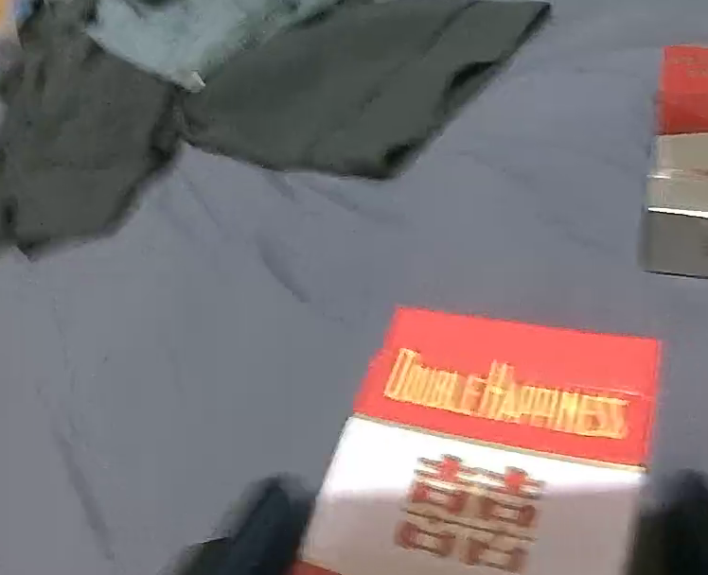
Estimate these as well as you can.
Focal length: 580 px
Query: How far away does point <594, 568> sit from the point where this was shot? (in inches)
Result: 3.1 inches
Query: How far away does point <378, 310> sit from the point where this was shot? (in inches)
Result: 5.6 inches
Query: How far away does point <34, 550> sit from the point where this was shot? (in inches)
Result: 5.3 inches
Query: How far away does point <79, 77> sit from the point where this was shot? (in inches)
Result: 10.5 inches
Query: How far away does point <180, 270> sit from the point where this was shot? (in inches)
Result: 7.3 inches
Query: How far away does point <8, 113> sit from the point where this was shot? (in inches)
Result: 12.6 inches
